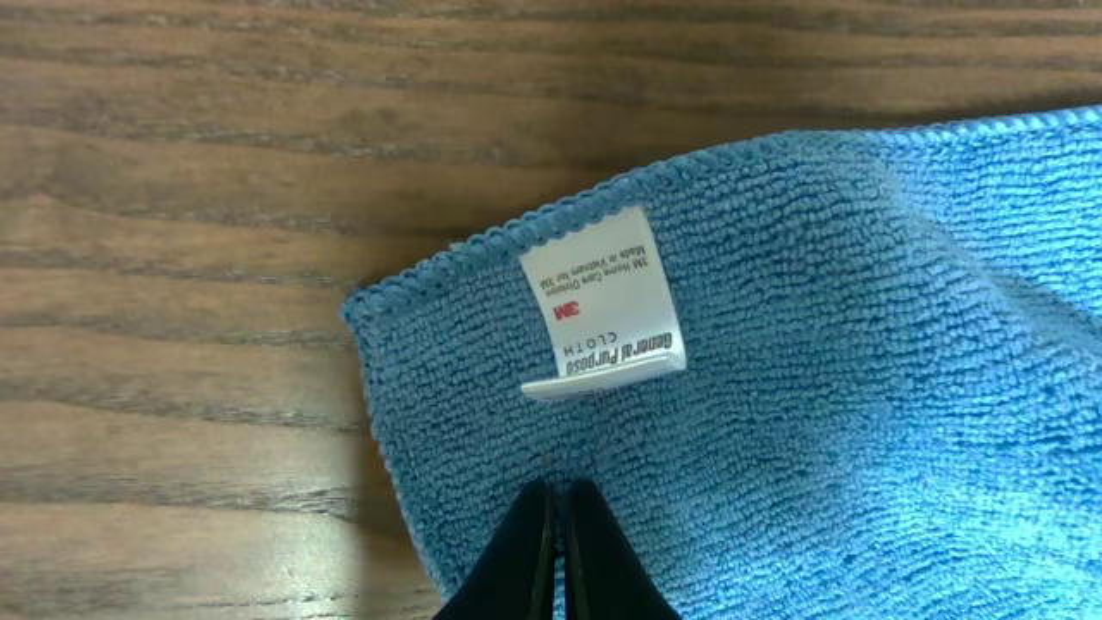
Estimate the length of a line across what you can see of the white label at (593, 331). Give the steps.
Real size: about 2.6 cm
Edges: (567, 233), (609, 388)
Size in pixels = sqrt((609 - 567)^2 + (388 - 233)^2) = 161 px
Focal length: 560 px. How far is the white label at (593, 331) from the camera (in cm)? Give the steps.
Depth = focal length * real size / size in pixels = 560 * 2.6 / 161 = 9.0 cm
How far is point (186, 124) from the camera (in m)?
0.088
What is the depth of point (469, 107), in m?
0.091
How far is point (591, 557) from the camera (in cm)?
6.7
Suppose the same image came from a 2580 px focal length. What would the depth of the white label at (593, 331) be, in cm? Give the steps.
Depth = focal length * real size / size in pixels = 2580 * 2.6 / 161 = 41.7 cm
